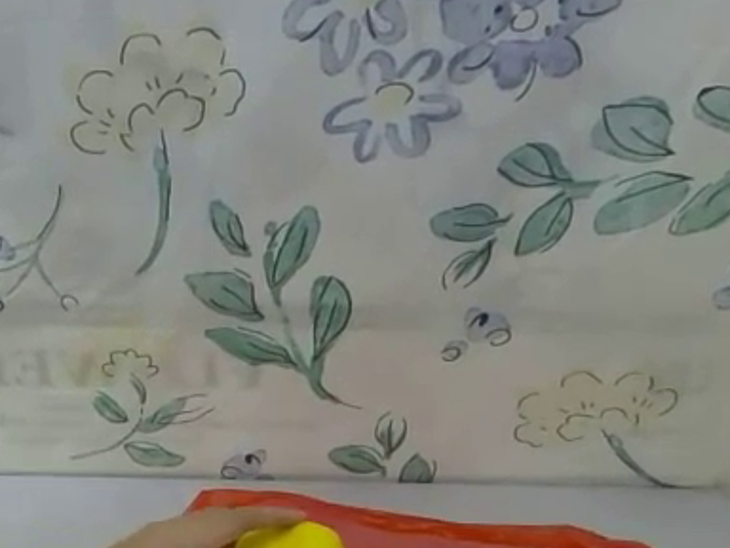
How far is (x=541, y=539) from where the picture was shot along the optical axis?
631 millimetres

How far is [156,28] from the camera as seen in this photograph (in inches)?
24.82

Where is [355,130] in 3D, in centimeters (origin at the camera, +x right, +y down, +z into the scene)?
(-0.9, -11.4, 68.1)

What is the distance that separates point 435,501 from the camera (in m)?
0.841

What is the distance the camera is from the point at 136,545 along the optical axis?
0.454m

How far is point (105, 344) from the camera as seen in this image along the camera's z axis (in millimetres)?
732

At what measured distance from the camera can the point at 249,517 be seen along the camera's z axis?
0.499 meters

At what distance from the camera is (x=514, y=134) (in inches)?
27.19

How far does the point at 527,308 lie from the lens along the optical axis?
0.753m

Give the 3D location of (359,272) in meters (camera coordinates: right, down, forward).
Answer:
(-0.006, -0.001, 0.731)

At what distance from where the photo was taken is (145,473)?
0.805m

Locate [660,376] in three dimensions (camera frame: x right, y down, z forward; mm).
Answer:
(237, 96, 790)
